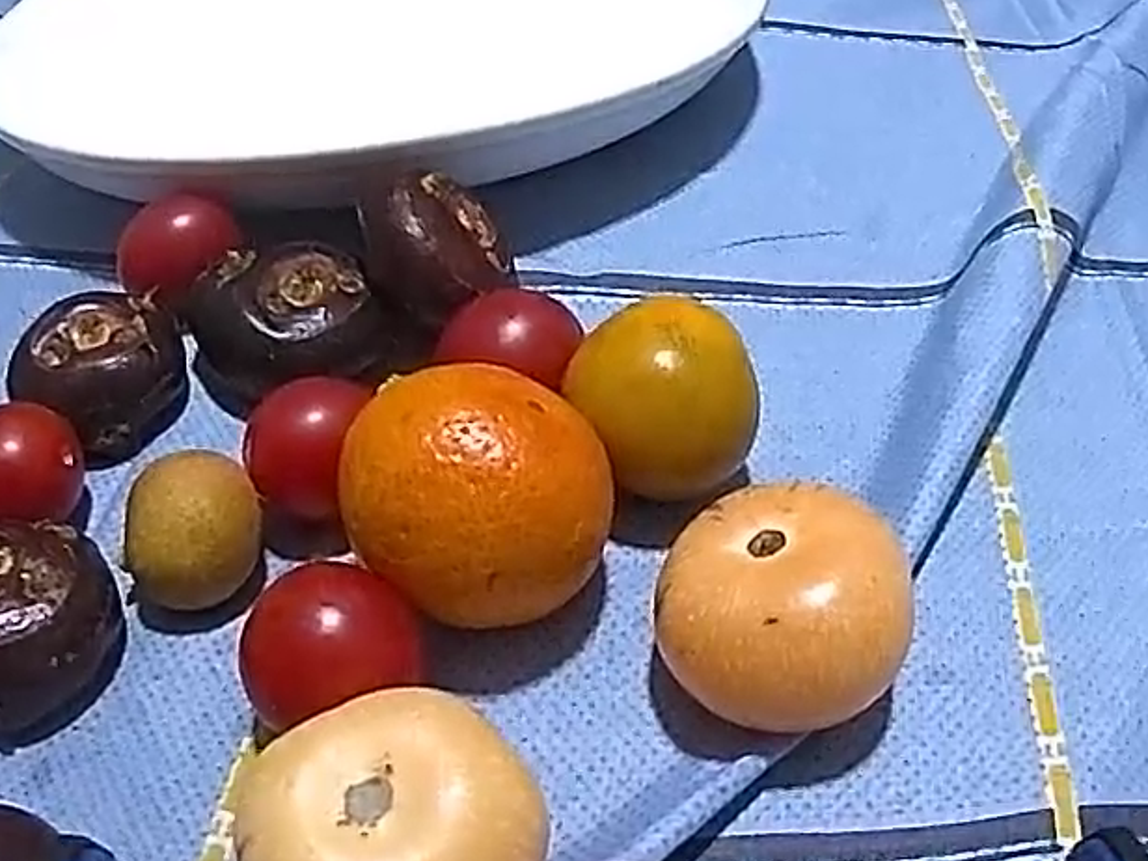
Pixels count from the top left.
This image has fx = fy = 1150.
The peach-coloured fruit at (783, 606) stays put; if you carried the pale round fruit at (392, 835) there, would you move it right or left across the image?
Right.
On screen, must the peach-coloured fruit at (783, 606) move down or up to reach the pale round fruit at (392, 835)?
Down.
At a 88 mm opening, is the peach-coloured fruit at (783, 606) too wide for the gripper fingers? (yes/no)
No.
